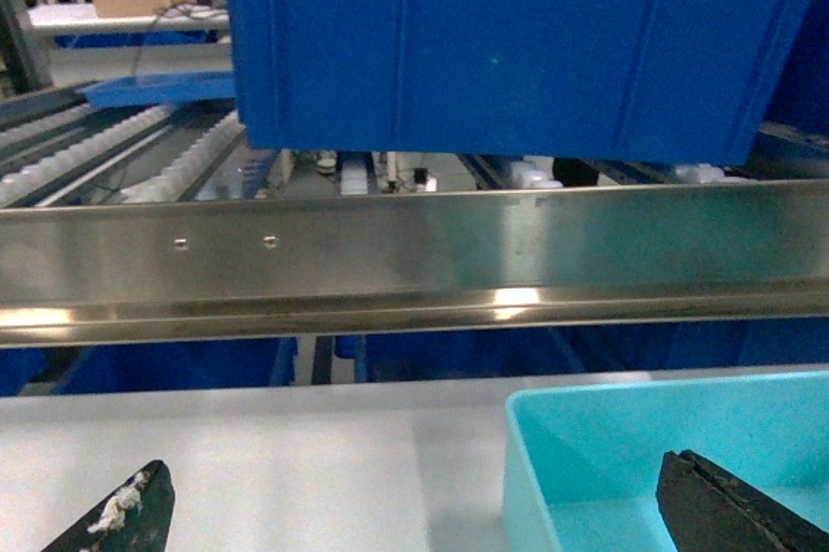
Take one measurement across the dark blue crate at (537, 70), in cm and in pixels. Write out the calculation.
True size ≈ 43.4 cm
Edge pixels: (237, 70), (781, 70)
Size in pixels = 781 - 237 = 544 px
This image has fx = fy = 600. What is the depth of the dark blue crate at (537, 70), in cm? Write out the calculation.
Distance from the camera = focal length × true size / size in pixels = 600 × 43.4 / 544 = 47.9 cm
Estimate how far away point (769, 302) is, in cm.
42.8
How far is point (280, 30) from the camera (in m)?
0.46
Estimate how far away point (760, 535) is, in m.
0.08
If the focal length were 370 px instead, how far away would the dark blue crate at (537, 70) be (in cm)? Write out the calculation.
Distance from the camera = focal length × true size / size in pixels = 370 × 43.4 / 544 = 29.5 cm
